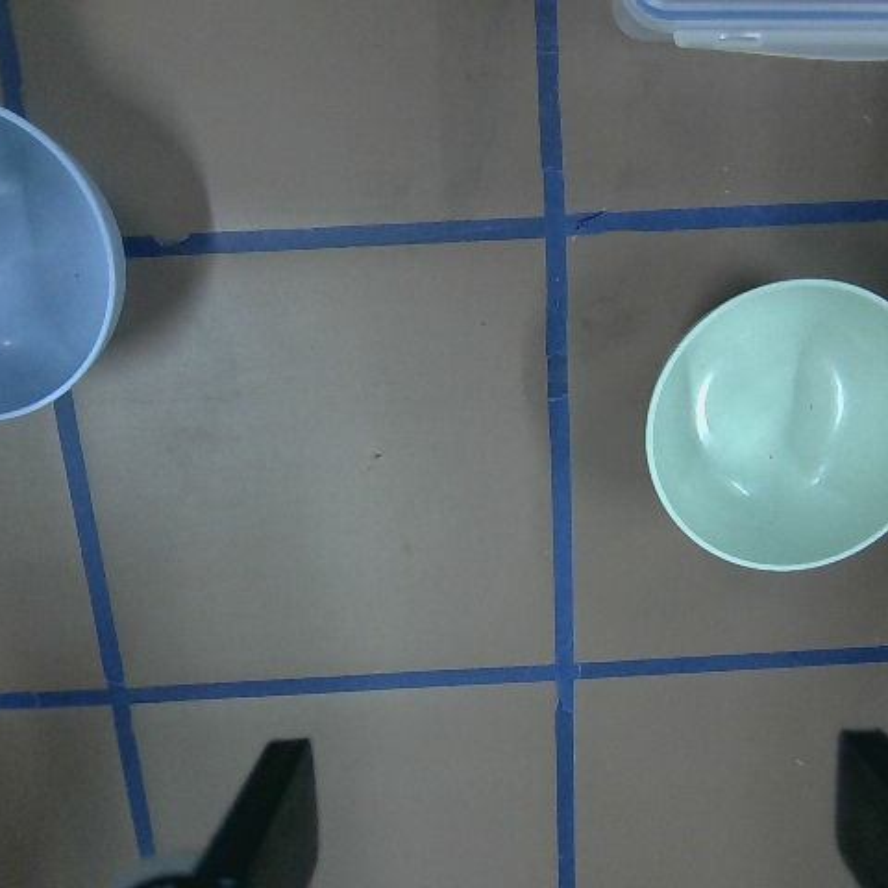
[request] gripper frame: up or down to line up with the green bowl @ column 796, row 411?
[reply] up
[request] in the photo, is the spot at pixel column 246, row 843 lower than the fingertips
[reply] yes
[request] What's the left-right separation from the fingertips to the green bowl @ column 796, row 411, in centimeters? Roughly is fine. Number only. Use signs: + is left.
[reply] -13
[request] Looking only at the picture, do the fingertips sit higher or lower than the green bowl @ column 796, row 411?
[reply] lower
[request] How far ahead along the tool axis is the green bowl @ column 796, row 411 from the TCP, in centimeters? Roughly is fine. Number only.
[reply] 28
